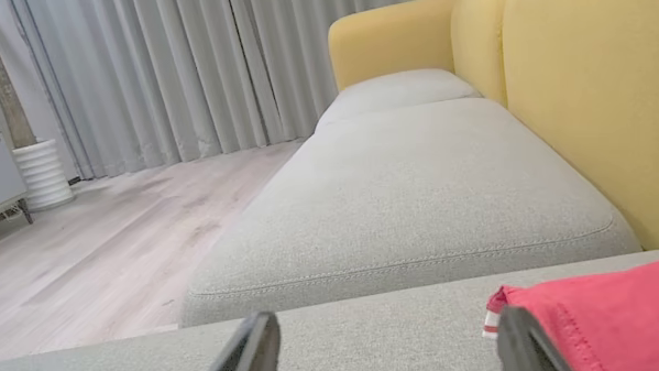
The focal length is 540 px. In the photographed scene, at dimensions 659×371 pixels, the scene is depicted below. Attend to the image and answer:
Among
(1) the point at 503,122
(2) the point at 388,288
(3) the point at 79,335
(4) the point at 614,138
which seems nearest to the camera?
(2) the point at 388,288

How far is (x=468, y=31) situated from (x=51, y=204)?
2.548 m

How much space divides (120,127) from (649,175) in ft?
12.520

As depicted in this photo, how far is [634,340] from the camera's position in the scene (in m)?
0.191

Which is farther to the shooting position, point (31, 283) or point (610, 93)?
point (31, 283)

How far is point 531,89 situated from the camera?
1220mm

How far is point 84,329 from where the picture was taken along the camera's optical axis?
4.809ft

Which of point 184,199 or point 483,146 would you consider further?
point 184,199

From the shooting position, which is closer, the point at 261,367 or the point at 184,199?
the point at 261,367

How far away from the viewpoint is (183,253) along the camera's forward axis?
1916 millimetres

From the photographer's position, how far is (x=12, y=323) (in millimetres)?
1641

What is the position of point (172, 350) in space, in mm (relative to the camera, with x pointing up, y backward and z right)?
(-128, -418, -122)

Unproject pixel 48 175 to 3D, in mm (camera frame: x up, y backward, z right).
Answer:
(41, -3305, -1600)

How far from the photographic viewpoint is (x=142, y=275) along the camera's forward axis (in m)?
1.794

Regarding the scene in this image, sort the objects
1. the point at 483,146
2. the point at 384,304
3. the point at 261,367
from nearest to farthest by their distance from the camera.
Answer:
the point at 261,367 → the point at 384,304 → the point at 483,146

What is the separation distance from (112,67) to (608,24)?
366.2 centimetres

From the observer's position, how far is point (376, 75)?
2.881 meters

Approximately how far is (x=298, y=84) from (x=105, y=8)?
1.295 m

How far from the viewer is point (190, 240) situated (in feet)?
6.736

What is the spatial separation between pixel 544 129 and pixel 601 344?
101.4 cm

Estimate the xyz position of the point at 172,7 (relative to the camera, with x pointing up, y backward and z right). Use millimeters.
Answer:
(1097, -3748, -976)

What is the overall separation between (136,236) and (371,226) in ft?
6.033

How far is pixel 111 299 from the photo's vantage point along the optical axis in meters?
1.637
